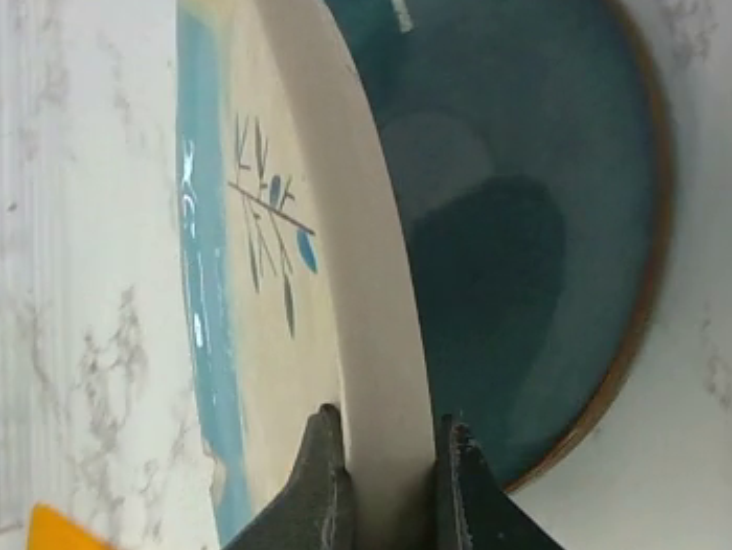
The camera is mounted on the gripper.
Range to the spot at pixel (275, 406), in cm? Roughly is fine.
23
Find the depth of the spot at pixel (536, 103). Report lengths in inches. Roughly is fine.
11
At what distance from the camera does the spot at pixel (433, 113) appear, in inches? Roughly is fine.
12
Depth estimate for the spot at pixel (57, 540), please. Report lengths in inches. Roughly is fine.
19
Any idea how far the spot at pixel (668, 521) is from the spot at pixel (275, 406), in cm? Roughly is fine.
13
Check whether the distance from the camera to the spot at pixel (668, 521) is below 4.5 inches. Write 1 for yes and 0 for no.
0
